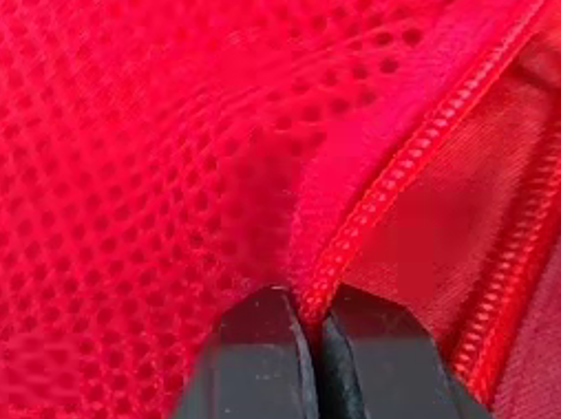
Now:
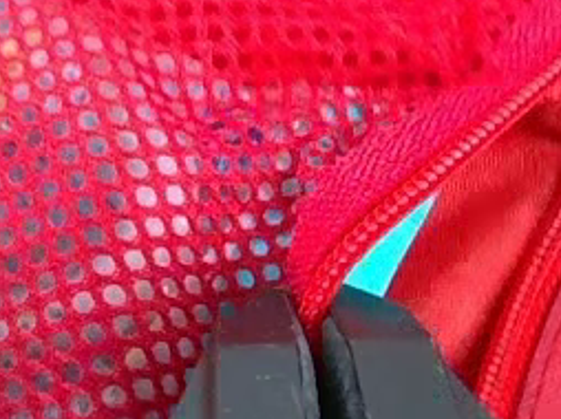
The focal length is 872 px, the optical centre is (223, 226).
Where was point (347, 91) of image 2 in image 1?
moved
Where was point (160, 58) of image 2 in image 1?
moved
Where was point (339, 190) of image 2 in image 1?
moved
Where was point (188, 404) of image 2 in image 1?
on the gripper
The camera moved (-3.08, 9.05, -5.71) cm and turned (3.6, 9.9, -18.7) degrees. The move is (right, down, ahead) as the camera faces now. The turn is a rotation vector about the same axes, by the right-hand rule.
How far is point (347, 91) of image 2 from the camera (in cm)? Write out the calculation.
In image 1: it moved, so can't triangulate
Depth by eye ≈ 11.3 cm
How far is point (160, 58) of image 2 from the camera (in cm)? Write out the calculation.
In image 1: it moved, so can't triangulate
Depth by eye ≈ 11.6 cm
